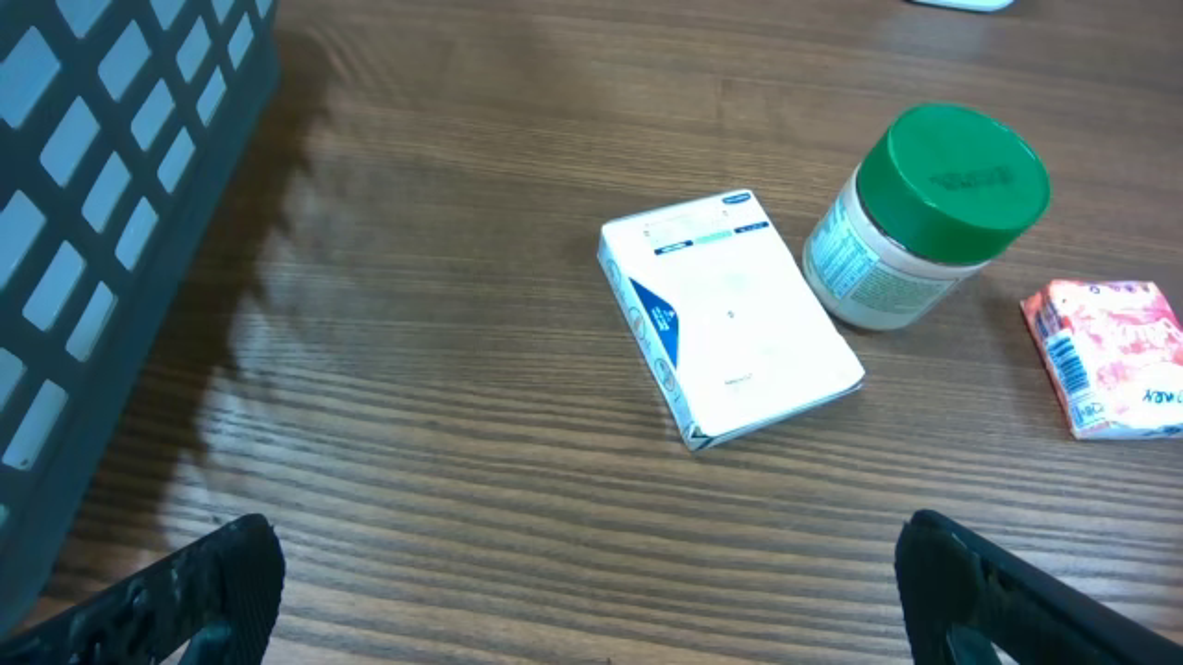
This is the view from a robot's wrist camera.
Question: Is the strip of image to the left of the jar narrower than the strip to its right?
Answer: no

Question: Suppose a robot must pull the jar, not push it, so it lines up with the image centre. Which side of the jar should the gripper hold, left or right?
Answer: left

